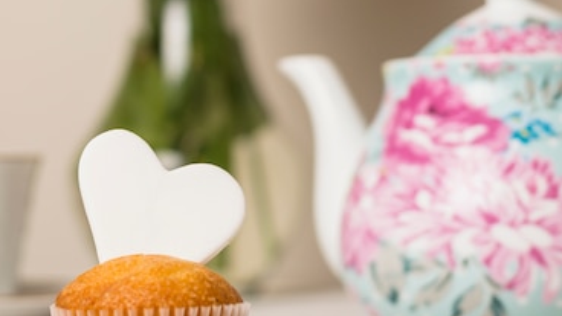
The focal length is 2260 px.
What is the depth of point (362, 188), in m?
0.890
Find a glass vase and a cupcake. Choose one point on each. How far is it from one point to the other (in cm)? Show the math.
Glass vase: at (203, 48), depth ≈ 123.0 cm
Cupcake: at (148, 309), depth ≈ 68.2 cm
Offset across the image ≈ 6.3 cm
Depth offset = 123.0 - 68.2 = 54.8 cm
Total distance = √(offset across the image² + depth offset²) = √(6.3² + 54.8²) = 55.2 cm
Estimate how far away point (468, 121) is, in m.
0.866
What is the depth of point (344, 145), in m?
0.998
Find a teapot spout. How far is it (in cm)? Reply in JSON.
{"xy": [329, 145], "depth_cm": 100.3}
